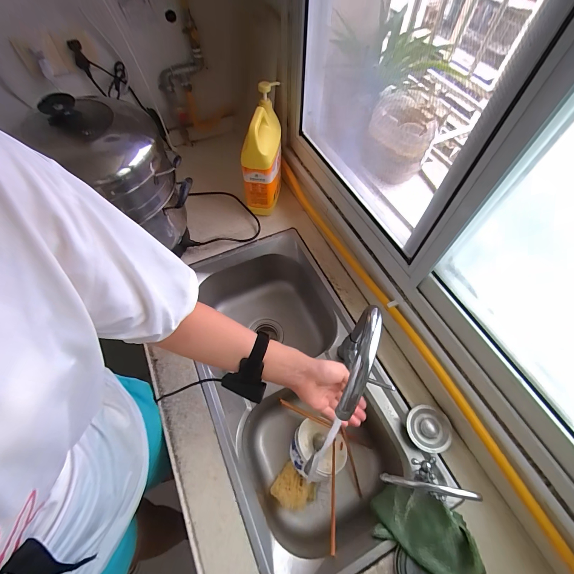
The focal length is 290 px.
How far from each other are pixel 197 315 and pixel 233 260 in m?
0.411

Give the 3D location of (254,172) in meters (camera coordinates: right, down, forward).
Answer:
(-0.083, -0.288, 0.720)

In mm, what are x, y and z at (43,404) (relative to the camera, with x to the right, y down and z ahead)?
(-199, 96, 234)

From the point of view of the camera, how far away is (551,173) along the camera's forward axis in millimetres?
454

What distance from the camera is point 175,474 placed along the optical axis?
0.531 m

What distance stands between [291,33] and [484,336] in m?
0.675

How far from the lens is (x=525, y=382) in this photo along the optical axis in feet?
1.485

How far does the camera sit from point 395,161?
28.66 inches

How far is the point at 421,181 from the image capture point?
0.799 meters

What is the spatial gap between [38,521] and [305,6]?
807 millimetres

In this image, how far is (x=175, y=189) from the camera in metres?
0.672

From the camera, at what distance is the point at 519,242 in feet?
1.837

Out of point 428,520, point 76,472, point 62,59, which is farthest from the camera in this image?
point 62,59

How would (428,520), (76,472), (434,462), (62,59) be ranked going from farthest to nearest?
1. (62,59)
2. (434,462)
3. (428,520)
4. (76,472)

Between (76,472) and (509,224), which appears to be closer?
(76,472)

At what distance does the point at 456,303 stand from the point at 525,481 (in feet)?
1.015

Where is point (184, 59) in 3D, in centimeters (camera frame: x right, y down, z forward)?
(-30.2, -67.3, 84.4)

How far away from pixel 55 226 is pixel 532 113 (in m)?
0.468

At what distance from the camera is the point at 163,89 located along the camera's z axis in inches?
34.26

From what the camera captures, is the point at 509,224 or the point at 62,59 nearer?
the point at 509,224

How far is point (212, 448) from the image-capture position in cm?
55.7

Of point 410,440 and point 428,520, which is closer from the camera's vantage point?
point 428,520

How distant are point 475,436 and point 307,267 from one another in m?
0.520
